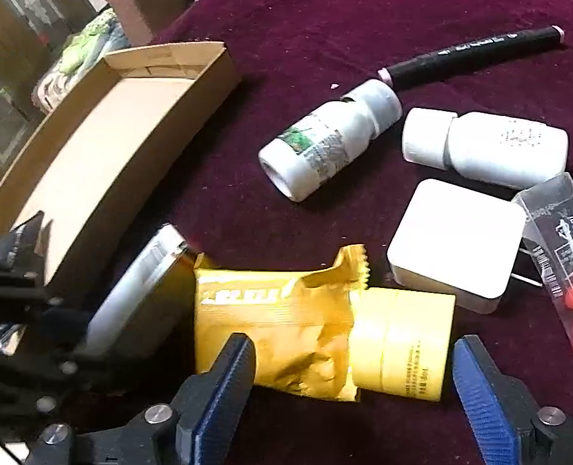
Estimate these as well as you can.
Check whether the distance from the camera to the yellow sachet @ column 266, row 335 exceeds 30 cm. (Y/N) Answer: N
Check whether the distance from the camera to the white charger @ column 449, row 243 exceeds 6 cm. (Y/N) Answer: Y
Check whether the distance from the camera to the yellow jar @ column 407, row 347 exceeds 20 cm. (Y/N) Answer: N
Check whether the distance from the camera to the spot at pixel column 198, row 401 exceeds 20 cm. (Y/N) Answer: N
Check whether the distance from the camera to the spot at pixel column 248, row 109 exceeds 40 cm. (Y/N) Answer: N
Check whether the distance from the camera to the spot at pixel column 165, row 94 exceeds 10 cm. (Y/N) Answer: Y
